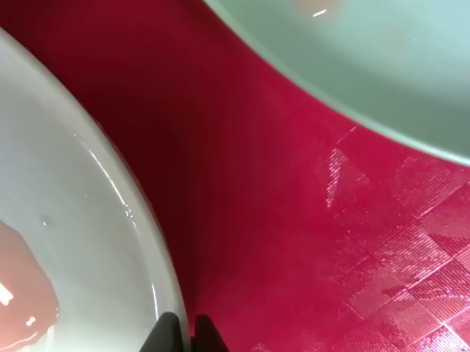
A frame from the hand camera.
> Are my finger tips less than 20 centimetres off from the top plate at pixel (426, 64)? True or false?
true
